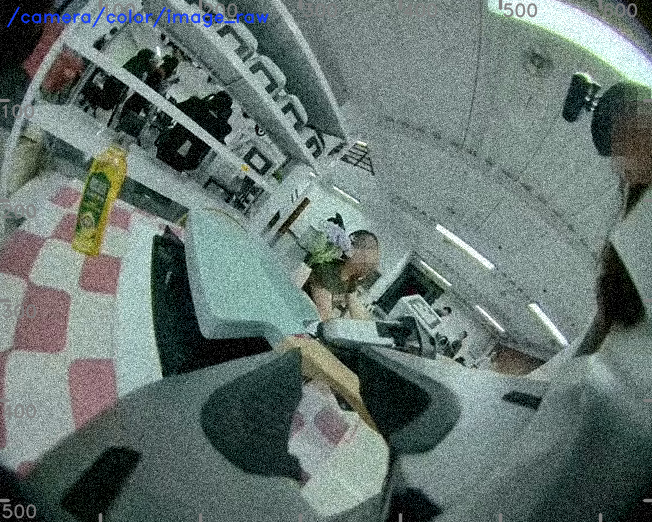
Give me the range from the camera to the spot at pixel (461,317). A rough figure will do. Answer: About 13 feet
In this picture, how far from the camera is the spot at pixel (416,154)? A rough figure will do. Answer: About 7 feet
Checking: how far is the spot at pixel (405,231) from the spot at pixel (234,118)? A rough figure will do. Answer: About 19 feet
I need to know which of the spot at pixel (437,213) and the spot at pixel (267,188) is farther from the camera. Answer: The spot at pixel (437,213)
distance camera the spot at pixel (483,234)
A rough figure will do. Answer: About 7 feet
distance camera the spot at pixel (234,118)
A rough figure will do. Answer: About 12 feet
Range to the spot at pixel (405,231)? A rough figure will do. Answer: About 14 feet
